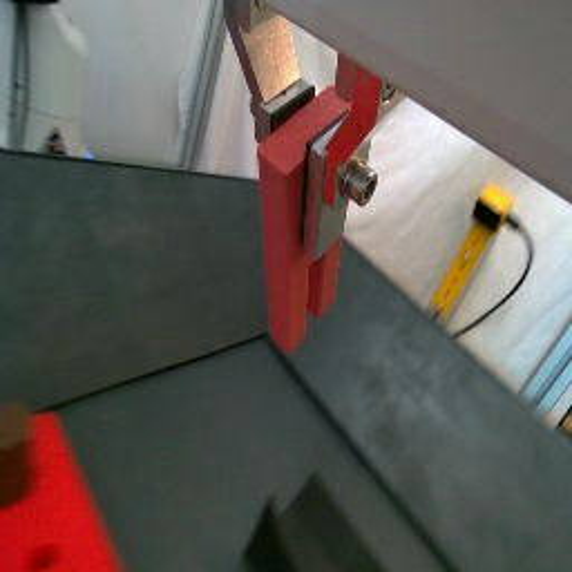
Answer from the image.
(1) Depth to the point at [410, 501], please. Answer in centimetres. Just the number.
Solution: 47.9
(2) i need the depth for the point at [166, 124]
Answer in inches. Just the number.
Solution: 40.3
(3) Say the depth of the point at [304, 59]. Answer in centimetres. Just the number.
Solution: 76.3
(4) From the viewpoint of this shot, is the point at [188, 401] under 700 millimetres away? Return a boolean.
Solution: True
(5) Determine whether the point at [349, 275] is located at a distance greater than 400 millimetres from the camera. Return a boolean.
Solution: True
